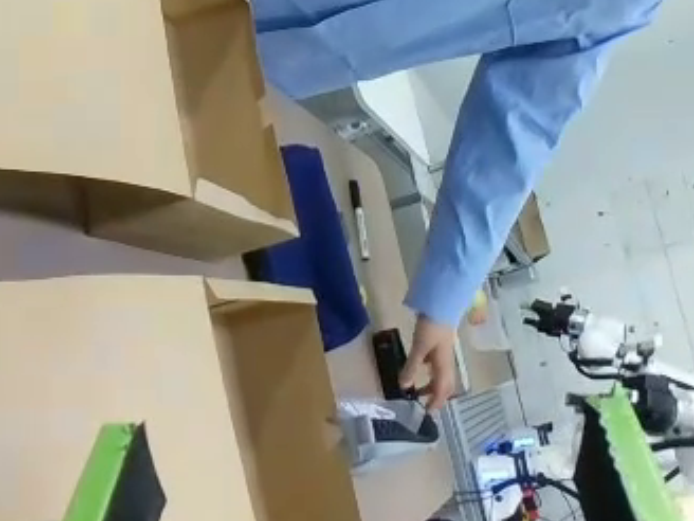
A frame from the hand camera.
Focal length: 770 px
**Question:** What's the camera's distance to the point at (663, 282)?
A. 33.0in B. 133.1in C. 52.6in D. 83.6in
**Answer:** B

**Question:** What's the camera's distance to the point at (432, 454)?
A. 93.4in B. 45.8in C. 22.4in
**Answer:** B

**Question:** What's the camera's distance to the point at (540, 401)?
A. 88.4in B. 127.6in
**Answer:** B

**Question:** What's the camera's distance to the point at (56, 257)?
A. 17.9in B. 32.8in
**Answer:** A

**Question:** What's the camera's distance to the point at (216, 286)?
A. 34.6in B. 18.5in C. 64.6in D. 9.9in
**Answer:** B

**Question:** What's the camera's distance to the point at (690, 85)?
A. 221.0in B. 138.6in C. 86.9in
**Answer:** B

